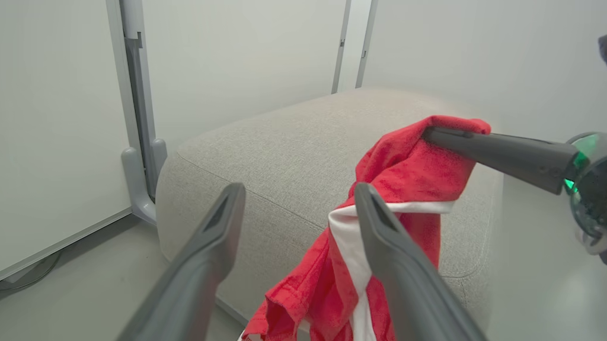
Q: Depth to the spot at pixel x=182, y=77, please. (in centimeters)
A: 76.8 centimeters.
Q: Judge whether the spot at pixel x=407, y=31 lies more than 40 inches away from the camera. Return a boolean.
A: True
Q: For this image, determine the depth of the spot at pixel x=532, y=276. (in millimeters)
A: 779 millimeters.
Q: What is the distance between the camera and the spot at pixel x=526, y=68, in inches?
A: 41.8 inches.
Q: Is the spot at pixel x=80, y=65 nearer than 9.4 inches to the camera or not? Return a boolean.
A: False
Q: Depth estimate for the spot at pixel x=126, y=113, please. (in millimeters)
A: 670 millimeters.
